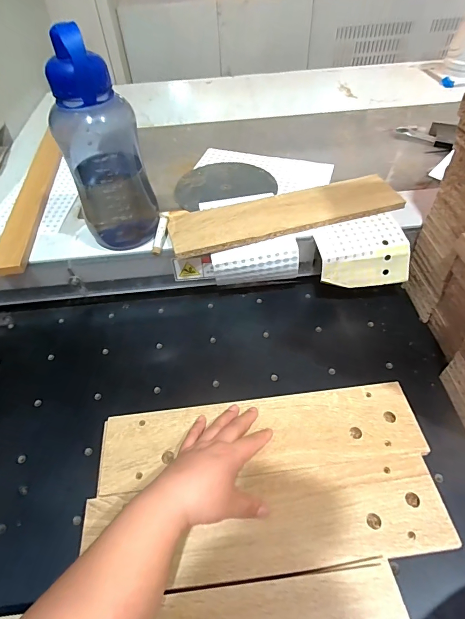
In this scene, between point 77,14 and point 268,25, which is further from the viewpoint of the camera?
point 268,25

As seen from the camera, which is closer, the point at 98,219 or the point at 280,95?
the point at 98,219

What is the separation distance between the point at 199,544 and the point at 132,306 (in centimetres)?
37.2

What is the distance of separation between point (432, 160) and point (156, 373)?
2.033ft

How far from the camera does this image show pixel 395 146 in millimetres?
709

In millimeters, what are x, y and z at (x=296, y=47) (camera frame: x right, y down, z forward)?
(327, -1338, 1822)

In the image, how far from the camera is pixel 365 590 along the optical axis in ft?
1.061

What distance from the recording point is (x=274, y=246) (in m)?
0.542

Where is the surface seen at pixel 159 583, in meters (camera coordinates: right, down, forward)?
(-0.059, 0.223, 0.301)

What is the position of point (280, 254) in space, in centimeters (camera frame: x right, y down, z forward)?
(7.3, -8.2, 54.4)

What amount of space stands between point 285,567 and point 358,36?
7.510 feet

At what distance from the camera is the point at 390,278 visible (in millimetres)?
558

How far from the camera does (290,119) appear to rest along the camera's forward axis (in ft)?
2.626

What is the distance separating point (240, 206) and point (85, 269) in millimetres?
264

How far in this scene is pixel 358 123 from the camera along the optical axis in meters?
0.767

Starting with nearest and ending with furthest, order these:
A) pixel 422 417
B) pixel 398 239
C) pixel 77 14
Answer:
pixel 422 417 < pixel 398 239 < pixel 77 14

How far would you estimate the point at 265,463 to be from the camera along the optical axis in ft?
1.372

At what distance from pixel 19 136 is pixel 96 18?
989mm

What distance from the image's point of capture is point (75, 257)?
1.793ft

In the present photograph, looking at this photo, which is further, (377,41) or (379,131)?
(377,41)

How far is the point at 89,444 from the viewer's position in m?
0.466

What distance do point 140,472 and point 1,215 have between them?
477 mm

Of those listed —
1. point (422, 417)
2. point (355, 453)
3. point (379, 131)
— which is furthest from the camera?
point (379, 131)
